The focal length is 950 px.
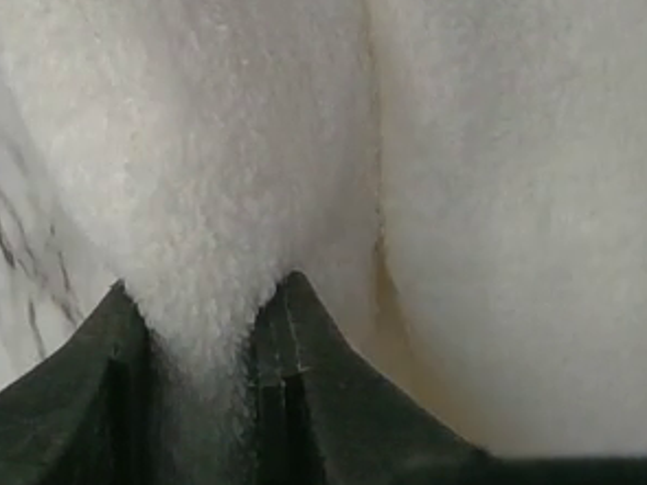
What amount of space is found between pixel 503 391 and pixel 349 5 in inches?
2.58

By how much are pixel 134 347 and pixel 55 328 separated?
137mm

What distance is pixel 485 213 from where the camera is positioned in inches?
5.91

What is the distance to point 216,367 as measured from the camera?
0.12m

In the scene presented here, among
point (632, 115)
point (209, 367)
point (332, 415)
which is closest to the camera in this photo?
point (332, 415)

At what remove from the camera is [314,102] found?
0.452 feet

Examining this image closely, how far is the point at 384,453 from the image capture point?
0.260ft

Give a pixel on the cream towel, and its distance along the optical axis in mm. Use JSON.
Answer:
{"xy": [639, 75], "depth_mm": 138}

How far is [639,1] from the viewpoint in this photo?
0.14 metres

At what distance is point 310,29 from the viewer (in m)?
0.14

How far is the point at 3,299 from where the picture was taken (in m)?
0.25

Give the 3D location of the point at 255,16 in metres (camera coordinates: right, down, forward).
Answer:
(-0.010, -0.032, 0.131)

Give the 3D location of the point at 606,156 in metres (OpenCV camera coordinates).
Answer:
(0.041, -0.013, 0.143)

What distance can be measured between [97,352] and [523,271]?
72mm

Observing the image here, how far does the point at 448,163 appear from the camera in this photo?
0.493 feet

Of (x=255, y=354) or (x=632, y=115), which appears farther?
(x=632, y=115)

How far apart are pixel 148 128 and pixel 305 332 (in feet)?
0.11

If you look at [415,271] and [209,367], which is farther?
[415,271]
